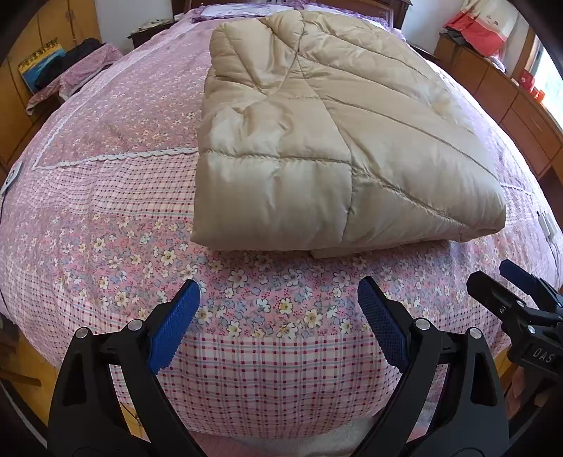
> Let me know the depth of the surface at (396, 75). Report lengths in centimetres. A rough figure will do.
13cm
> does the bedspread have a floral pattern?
Yes, it's printed with small flowers.
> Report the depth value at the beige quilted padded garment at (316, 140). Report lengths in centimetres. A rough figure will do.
10cm
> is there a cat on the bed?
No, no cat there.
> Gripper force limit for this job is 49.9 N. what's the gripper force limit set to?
The gripper force limit is 49.9 N.
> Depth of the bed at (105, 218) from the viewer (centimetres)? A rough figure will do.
16cm
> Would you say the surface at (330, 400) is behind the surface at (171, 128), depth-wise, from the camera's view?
nope
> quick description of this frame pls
A padded beige quilted item lies on a bed with a pink floral patchwork cover, with black gripper parts in the foreground and wooden furniture around the room.
